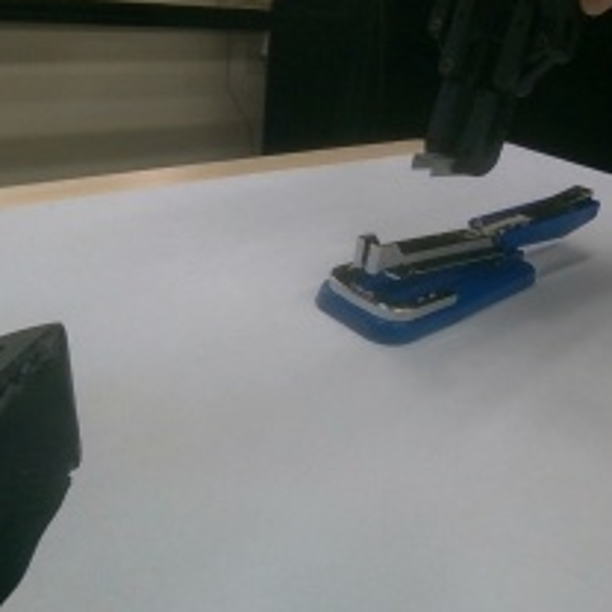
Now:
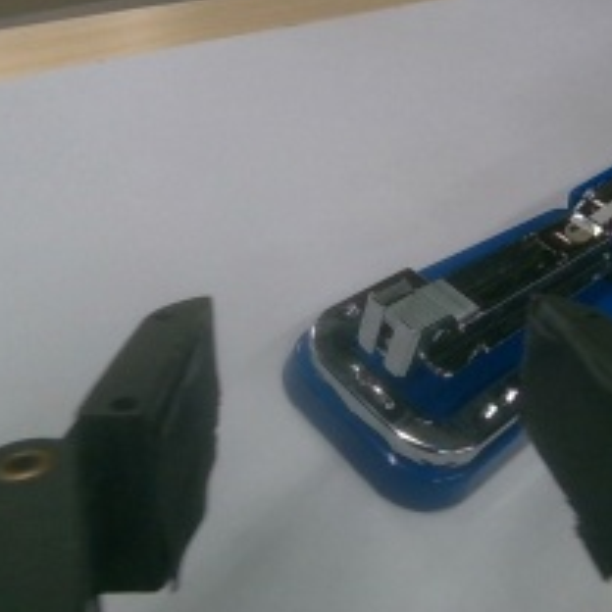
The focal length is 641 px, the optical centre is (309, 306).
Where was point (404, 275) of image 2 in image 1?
[371, 237]
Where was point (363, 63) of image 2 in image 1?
[356, 184]
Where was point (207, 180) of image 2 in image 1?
[266, 232]
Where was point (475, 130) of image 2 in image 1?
[426, 215]
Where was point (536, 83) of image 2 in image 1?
[469, 195]
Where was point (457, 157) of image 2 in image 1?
[414, 226]
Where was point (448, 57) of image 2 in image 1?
[411, 182]
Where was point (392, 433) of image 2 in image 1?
[372, 305]
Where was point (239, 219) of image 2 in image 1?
[286, 247]
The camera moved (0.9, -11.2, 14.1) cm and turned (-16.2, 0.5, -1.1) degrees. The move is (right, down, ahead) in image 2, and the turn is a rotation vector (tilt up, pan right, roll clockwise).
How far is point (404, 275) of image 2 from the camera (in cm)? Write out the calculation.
In image 1: (371, 237)
Lens distortion: small
Without the rotation = (371, 237) rotated by (16.2, -0.5, 1.1) degrees = (373, 44)
Parallax in y = 44 − 275 = -231 px
Pixels from centre = 44 − 306 = -262 px
Depth = (focal length × move down − pixels from centre × move ahead) / parallax = (641 × (-11.2) − (-262) × 14.1) / (-231) = (-7179.2 − (-3694.2)) / (-231) = -3485 / (-231) = 15.1 cm
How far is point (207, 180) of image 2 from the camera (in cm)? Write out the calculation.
In image 1: (266, 232)
Lens distortion: small
Without the rotation = (266, 232) rotated by (16.2, -0.5, 1.1) degrees = (260, 36)
Parallax in y = 36 − 180 = -144 px
Pixels from centre = 36 − 306 = -270 px
Depth = (focal length × move down − pixels from centre × move ahead) / parallax = (641 × (-11.2) − (-270) × 14.1) / (-144) = (-7179.2 − (-3807)) / (-144) = -3372.2 / (-144) = 23.4 cm
